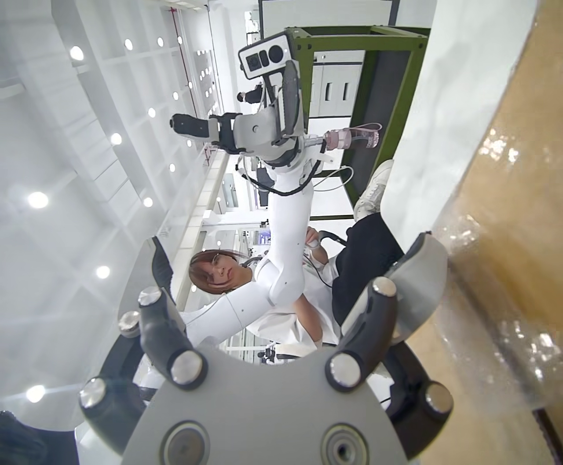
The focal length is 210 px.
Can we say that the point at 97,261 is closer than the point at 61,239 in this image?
No

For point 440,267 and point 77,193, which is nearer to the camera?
point 440,267

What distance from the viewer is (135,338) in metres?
0.069

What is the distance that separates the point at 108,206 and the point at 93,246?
76.9 centimetres

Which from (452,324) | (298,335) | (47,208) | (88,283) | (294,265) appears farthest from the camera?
(88,283)

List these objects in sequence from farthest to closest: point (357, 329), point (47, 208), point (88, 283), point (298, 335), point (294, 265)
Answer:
point (88, 283) > point (47, 208) > point (298, 335) > point (294, 265) > point (357, 329)

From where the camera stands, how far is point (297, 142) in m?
0.298

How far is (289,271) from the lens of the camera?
0.472m

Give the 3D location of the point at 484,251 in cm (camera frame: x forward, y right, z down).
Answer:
(8.1, 9.0, 1.2)

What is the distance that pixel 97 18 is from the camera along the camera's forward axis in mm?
3269

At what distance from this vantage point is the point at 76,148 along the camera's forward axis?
3193 mm

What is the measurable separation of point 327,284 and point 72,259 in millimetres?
4036

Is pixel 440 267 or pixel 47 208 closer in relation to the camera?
pixel 440 267

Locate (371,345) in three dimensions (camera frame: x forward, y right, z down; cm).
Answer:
(6.2, 3.0, 3.7)

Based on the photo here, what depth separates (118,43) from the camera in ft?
12.114

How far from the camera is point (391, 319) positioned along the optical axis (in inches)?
2.61

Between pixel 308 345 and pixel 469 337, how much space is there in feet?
2.593

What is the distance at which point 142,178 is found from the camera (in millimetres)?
4649

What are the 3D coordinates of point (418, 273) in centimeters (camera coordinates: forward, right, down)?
(7.5, 5.4, 1.8)

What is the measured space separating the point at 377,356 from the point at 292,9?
5.163ft

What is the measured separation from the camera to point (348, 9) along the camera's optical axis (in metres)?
1.047

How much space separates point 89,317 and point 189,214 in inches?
120.41

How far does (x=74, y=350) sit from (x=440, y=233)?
445.4cm
